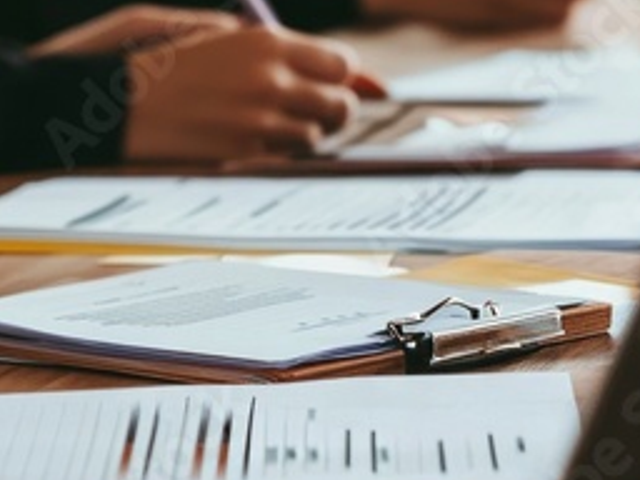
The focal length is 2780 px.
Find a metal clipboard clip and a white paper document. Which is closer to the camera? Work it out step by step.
Metal clipboard clip: at (471, 333), depth ≈ 94.7 cm
White paper document: at (328, 211), depth ≈ 114.9 cm
Depths: 94.7 < 114.9
Answer: metal clipboard clip
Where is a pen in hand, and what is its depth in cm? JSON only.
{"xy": [268, 11], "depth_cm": 140.7}
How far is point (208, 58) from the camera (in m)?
1.290
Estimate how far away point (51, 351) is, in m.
0.966
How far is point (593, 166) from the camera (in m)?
1.225
